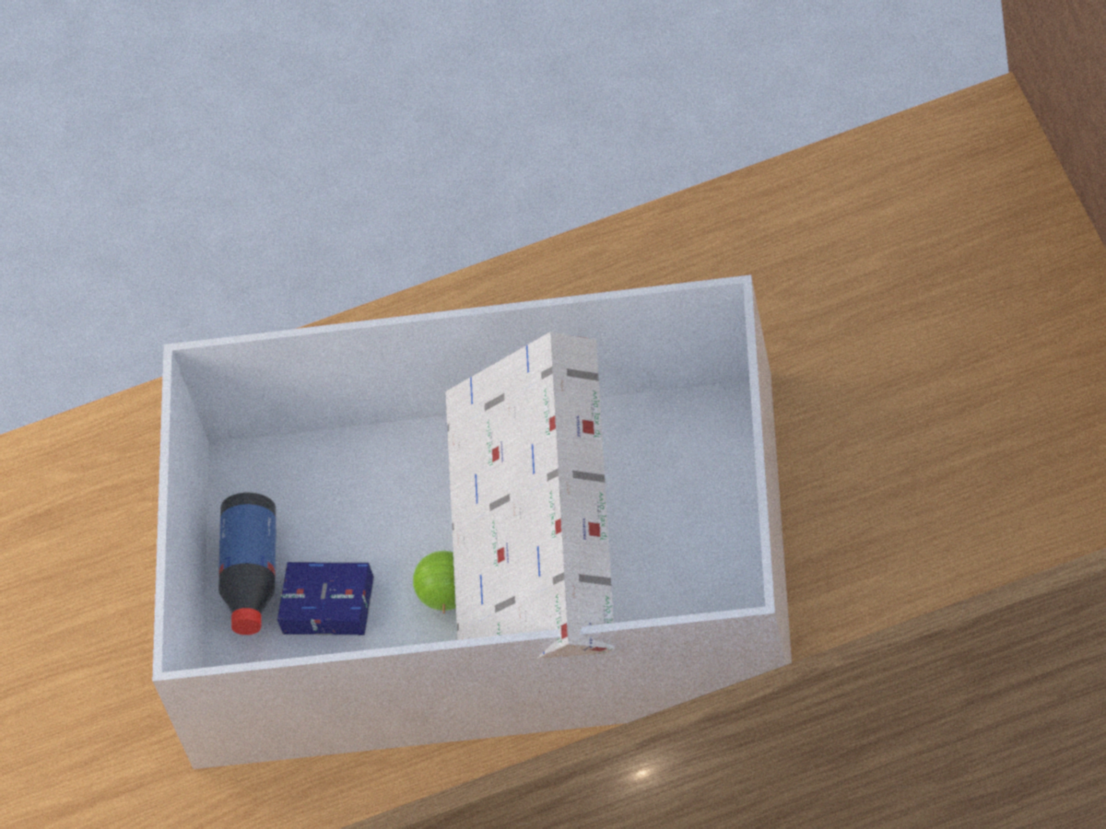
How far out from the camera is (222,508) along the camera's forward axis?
4.17 meters

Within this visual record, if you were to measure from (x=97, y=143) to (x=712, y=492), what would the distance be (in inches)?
74.08

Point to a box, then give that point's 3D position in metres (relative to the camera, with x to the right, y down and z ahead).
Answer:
(325,598), at (-0.228, 0.185, 4.107)

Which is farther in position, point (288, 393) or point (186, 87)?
point (186, 87)

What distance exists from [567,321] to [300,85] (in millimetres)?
1739

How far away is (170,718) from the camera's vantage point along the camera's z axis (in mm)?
3973

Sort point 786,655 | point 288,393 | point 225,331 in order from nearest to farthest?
1. point 786,655
2. point 288,393
3. point 225,331

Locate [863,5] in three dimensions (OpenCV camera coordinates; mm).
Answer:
(432, -571, 5698)

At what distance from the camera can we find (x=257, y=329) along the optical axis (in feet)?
18.18

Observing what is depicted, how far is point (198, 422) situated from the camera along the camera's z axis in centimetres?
423.4

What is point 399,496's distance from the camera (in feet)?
13.78

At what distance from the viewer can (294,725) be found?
3991 millimetres

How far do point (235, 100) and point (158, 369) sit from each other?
1.531 feet

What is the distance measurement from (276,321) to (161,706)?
1.50m

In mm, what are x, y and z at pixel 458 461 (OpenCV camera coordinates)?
(-94, 47, 4071)

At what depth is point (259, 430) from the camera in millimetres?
4261

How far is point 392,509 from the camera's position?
13.749 feet

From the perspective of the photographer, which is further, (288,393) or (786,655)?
(288,393)
